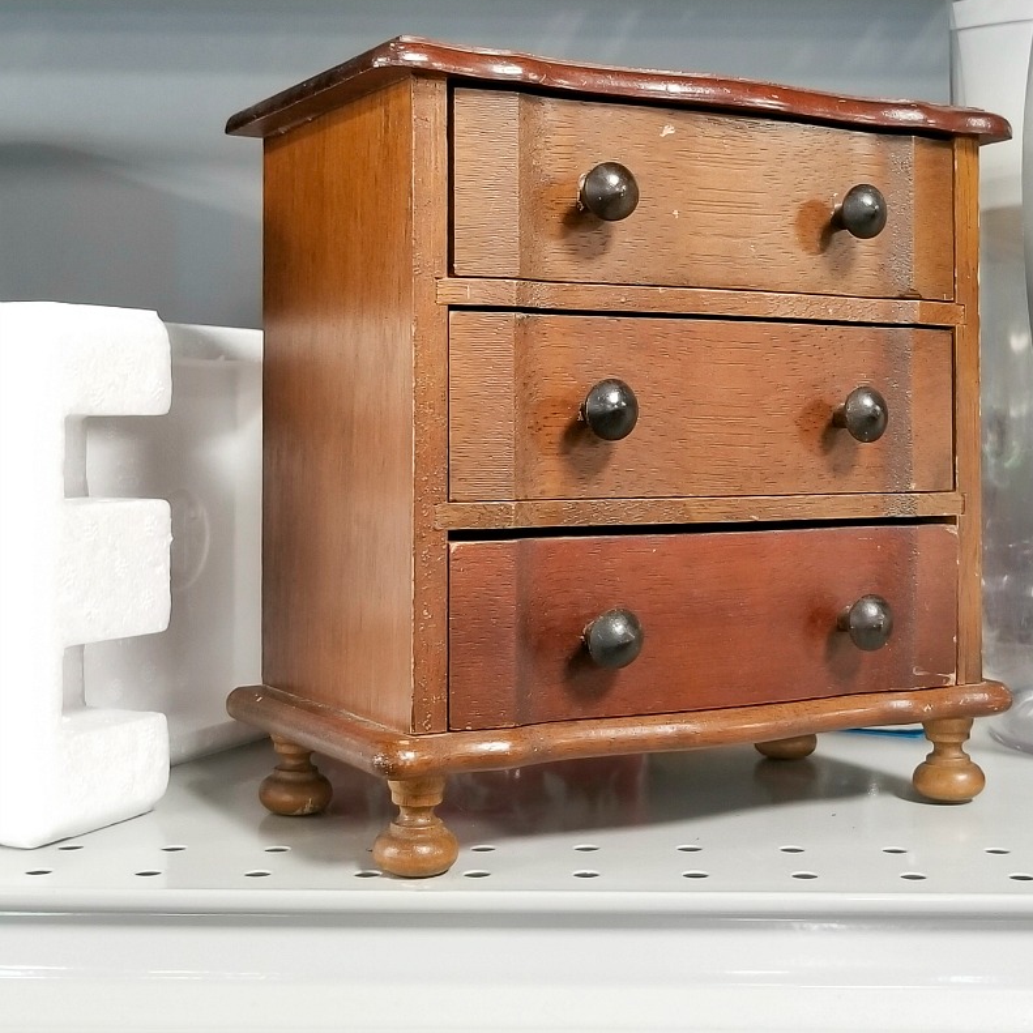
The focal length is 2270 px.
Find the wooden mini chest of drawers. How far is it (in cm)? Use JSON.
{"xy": [607, 425], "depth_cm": 68.5}
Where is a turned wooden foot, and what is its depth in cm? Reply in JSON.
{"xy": [415, 831], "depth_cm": 66.8}
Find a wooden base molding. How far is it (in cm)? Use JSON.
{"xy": [579, 738], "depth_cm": 68.5}
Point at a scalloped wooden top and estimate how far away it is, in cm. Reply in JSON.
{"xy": [598, 82], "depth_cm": 69.6}
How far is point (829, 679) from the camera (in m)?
0.74
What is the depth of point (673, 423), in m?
0.71
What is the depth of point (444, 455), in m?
0.67
